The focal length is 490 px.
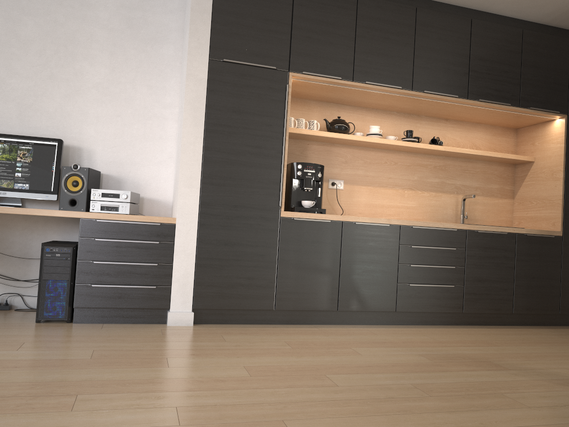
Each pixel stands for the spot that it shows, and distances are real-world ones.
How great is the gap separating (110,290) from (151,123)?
1.42m

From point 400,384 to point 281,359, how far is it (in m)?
0.66

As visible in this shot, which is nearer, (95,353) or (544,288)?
(95,353)

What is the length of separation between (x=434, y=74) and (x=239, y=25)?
5.38 ft

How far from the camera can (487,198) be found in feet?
16.0

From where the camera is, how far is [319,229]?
375cm

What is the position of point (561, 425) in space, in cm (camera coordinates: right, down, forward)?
(110, 84, 196)

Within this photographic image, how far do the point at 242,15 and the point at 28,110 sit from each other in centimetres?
177

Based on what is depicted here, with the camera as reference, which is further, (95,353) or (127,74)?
(127,74)

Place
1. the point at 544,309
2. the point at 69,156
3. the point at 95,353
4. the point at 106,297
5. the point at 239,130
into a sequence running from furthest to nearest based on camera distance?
the point at 544,309 > the point at 69,156 > the point at 239,130 > the point at 106,297 > the point at 95,353

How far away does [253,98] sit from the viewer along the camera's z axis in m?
3.62

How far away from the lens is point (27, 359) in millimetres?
2412

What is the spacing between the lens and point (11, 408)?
5.86 ft

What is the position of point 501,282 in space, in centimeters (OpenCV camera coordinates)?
(185, 59, 420)

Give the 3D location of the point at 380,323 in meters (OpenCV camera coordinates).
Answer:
(0.77, 0.88, 3.93)

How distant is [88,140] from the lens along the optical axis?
385 cm

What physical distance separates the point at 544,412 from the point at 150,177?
10.2 feet

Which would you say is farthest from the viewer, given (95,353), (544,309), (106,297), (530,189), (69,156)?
(530,189)

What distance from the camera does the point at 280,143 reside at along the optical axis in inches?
145

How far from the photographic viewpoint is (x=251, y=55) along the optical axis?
11.9ft

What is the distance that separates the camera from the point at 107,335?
9.88 ft

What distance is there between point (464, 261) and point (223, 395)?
2.72 meters

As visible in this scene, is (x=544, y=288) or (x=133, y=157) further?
(x=544, y=288)
